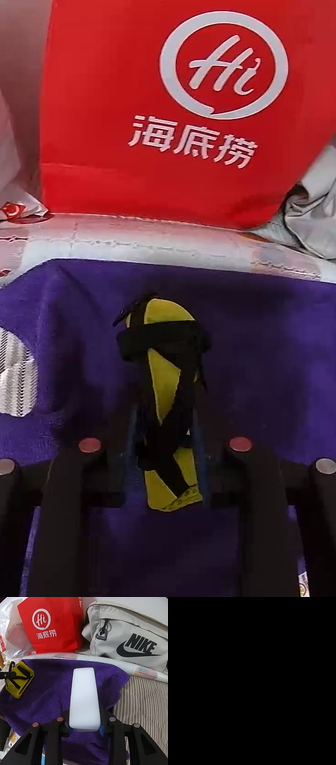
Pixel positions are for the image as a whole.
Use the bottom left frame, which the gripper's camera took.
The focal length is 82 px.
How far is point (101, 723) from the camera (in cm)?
7.6
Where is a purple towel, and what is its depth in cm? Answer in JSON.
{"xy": [47, 693], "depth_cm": 18.7}
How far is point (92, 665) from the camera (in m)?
0.198
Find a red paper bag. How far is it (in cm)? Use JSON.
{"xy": [52, 624], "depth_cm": 19.8}
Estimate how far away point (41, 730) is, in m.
0.061
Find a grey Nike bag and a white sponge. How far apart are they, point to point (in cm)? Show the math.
Grey Nike bag: pixel (130, 636), depth: about 15.9 cm
White sponge: pixel (84, 695), depth: about 9.5 cm
Gap in the image plane: about 17.4 cm
Depth gap = 15.9 - 9.5 = 6.4 cm
Total distance = sqrt(gap in the image plane^2 + depth gap^2) = sqrt(17.4^2 + 6.4^2) = 18.5 cm
